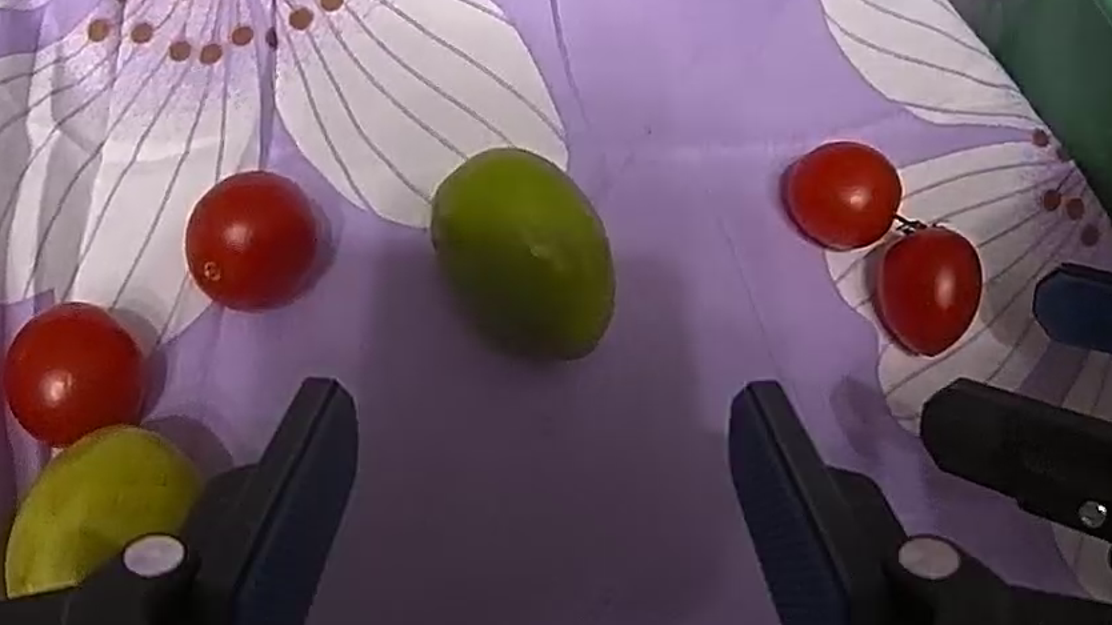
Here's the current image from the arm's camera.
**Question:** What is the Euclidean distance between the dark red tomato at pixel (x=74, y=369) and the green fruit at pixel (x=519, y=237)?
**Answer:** roughly 3.5 inches

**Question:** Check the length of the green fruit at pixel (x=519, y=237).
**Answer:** roughly 1.8 inches

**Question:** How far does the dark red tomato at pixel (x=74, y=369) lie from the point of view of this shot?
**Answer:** roughly 5.0 inches

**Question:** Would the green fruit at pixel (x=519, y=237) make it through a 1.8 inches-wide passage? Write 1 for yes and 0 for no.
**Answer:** 1

